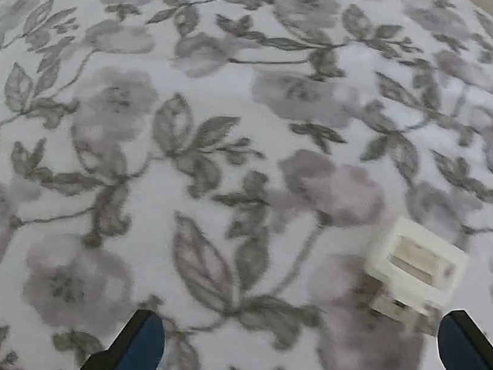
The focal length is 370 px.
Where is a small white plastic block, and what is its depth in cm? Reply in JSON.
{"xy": [412, 268], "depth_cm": 19.3}
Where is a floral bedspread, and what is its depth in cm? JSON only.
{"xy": [179, 136], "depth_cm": 22.2}
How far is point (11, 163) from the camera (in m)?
0.194
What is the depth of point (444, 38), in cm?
31.1
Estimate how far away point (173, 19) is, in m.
0.264
